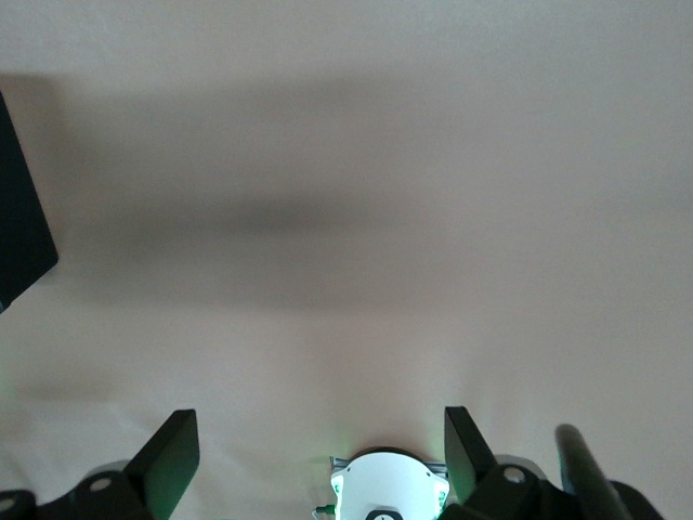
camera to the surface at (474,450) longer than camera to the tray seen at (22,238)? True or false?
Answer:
false
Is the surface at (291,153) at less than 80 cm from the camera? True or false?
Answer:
true
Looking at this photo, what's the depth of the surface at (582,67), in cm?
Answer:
36.8 cm
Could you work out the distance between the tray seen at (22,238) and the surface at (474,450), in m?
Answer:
0.555 m
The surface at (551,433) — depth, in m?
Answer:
0.588 m
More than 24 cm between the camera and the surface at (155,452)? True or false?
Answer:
false
